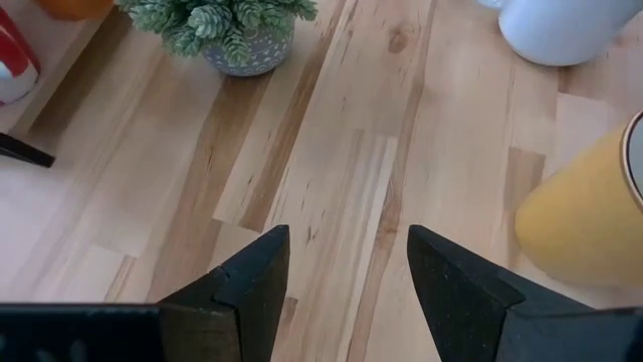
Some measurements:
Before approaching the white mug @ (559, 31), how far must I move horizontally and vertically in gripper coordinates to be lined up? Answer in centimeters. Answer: To line the gripper up with the white mug @ (559, 31) in its own frame, it should move 19.1 centimeters to the right and 8.4 centimeters up.
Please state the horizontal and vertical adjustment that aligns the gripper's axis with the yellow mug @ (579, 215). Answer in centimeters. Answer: Move 13.5 centimeters to the right and 2.4 centimeters down.
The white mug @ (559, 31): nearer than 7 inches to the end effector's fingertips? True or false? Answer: false
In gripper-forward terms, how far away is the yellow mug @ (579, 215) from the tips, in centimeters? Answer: Something like 7.0 centimeters.
